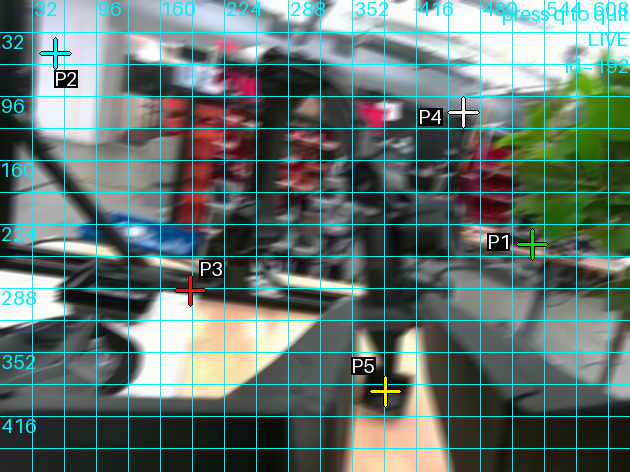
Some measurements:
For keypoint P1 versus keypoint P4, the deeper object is keypoint P4.
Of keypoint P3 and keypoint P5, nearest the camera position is keypoint P5.
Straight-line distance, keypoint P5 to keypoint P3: 1.2 ft.
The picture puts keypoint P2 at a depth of 13.8 ft.
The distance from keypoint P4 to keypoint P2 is 13.8 ft.
